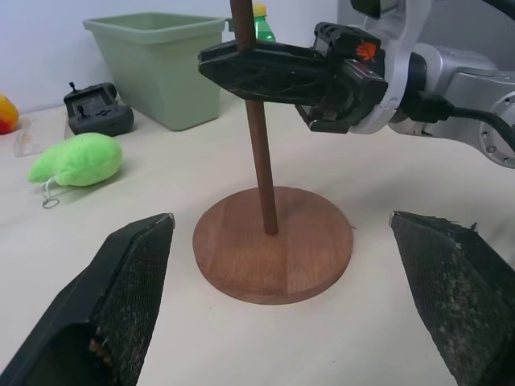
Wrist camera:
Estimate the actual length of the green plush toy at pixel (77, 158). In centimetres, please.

9.4

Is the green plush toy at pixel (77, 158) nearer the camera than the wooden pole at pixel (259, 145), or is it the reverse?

wooden pole

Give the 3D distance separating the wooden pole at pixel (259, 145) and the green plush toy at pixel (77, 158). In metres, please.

0.237

